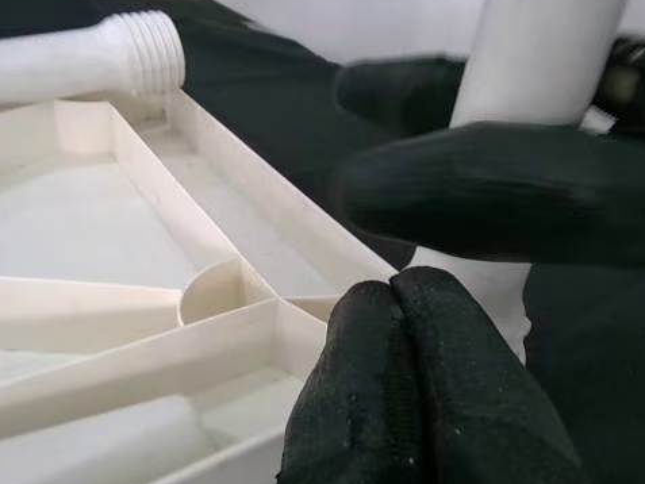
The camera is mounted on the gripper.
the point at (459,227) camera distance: 11.0 cm
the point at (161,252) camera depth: 27.0 cm
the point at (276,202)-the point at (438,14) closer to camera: the point at (276,202)
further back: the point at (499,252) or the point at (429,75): the point at (429,75)
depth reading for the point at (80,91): 35.5 cm
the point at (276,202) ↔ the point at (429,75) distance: 17.2 cm
